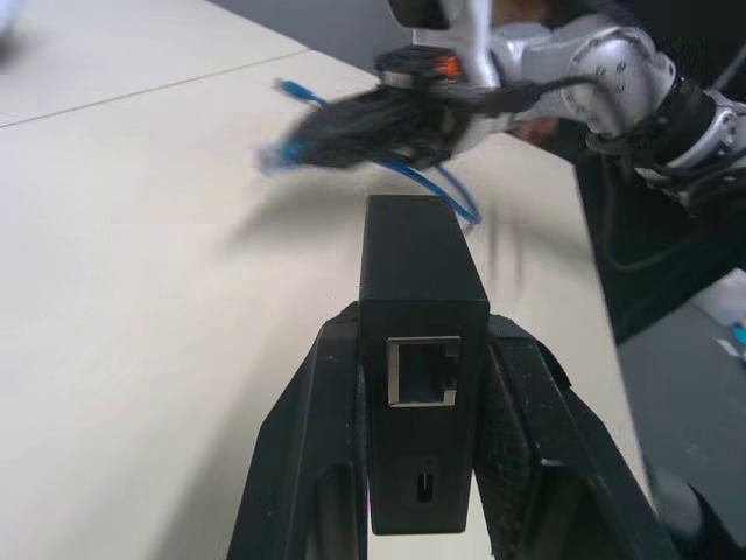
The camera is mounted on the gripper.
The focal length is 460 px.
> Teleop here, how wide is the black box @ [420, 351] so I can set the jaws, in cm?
1.9 centimetres
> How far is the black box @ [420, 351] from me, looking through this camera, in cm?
7.3 centimetres
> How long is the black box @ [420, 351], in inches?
2.9 inches
